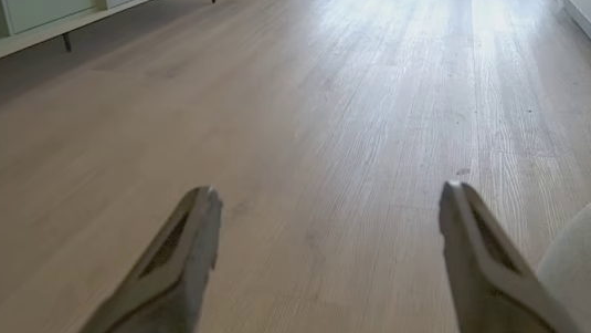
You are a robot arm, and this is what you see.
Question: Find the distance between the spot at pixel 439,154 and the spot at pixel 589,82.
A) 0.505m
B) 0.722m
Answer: B)

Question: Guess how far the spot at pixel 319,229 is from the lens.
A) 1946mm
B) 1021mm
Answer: B)

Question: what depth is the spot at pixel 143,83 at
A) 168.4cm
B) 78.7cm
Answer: A)

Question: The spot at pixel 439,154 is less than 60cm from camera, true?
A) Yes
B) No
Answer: B)

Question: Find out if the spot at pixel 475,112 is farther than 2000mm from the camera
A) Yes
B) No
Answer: B)

